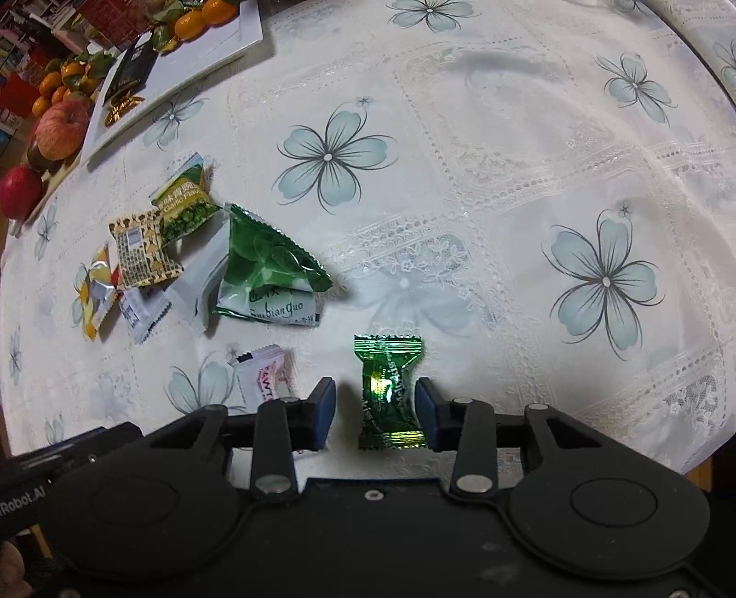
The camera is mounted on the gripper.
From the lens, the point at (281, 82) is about 0.23 m away.
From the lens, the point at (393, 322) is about 0.18 m away.
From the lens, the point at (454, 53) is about 0.20 m away.
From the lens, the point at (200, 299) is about 0.18 m away.
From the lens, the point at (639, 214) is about 0.16 m away.
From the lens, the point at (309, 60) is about 0.22 m away.
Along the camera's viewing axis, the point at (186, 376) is 0.20 m out.
